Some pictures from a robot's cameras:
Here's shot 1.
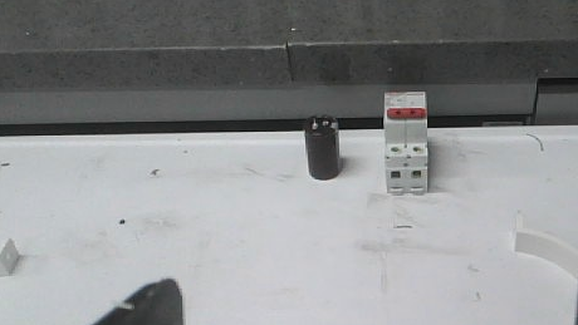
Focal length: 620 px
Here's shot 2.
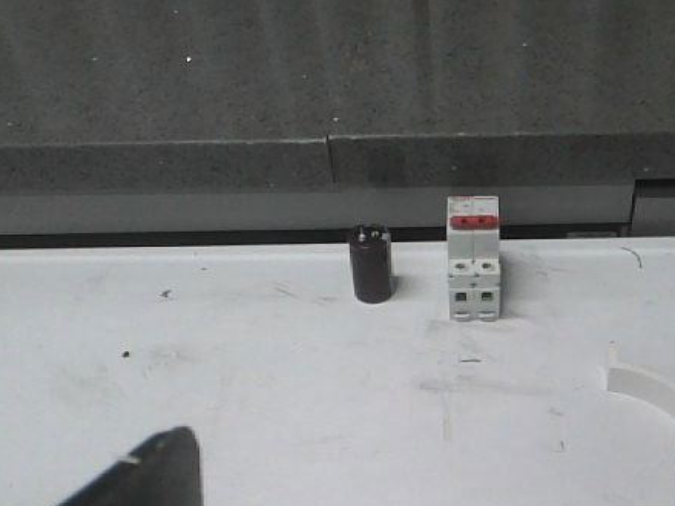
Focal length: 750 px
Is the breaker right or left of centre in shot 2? Right
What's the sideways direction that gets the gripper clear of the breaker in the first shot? Left
